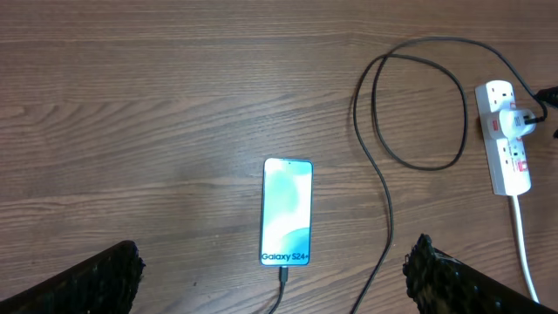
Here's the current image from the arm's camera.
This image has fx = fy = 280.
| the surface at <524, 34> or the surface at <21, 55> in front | surface at <21, 55> |
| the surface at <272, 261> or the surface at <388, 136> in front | surface at <272, 261> |
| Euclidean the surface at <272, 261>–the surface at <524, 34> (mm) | 659 |
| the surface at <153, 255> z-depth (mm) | 391 |
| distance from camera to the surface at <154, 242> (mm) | 393 |
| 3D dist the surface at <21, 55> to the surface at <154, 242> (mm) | 310 |
